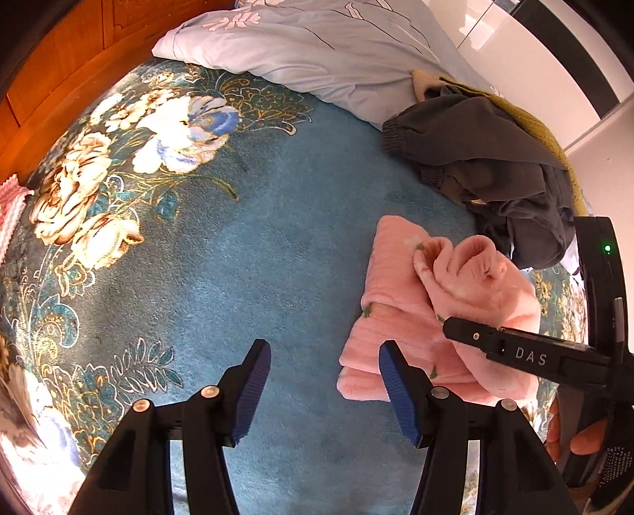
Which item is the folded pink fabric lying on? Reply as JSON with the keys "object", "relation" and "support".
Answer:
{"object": "folded pink fabric", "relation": "on", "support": "bedspread"}
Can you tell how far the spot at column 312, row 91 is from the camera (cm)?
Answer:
38.4 cm
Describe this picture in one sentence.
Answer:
A gripper's two dark jaws reach over a flowery bedspread holding a bundle of soft fabric, a heap of dark clothing and pale bedding, while a hand at the right edge holds a black device.
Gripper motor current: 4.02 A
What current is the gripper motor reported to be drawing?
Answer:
The gripper motor is drawing 4.02 A.
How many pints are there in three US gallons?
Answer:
24 pints
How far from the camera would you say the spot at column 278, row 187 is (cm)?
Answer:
30.1 cm
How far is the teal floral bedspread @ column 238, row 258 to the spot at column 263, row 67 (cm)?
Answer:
38.8 cm
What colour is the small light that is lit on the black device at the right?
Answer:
Green
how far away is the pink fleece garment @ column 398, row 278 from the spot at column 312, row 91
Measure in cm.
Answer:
37.4 cm
